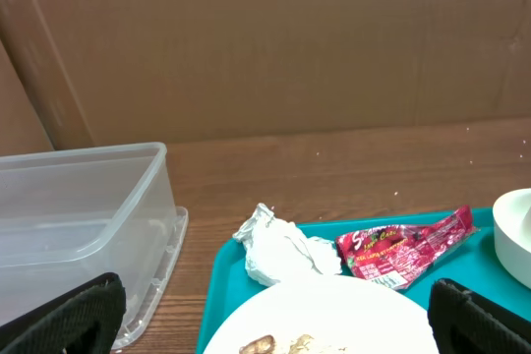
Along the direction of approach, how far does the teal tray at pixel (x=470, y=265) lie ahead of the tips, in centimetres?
16.2 centimetres
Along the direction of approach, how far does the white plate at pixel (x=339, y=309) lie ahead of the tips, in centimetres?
11.3 centimetres
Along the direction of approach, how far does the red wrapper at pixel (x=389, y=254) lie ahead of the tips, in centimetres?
17.0 centimetres
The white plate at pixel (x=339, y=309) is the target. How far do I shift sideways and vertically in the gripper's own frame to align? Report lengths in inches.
2.0 inches to the right / 5.3 inches down
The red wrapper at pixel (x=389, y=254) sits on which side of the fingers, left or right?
Right
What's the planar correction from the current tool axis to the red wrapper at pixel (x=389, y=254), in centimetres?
10.6 centimetres to the right / 12.6 centimetres down
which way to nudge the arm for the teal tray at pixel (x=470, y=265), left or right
Right
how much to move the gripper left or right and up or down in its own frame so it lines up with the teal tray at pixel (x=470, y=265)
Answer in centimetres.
18.2 centimetres to the right / 13.4 centimetres down
